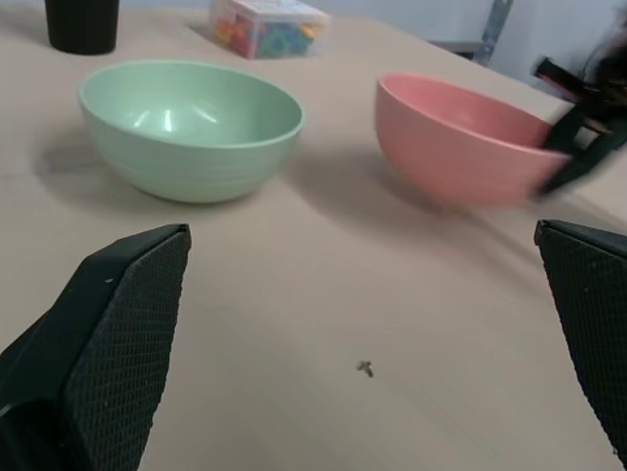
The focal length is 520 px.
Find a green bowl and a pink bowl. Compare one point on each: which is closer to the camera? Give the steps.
Green bowl: at (190, 131), depth ≈ 35.7 cm
Pink bowl: at (463, 146), depth ≈ 28.9 cm
Comparison: 28.9 < 35.7
Closer to the camera: pink bowl
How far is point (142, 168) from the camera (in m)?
0.275
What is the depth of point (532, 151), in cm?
28.1
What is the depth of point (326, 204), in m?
0.340
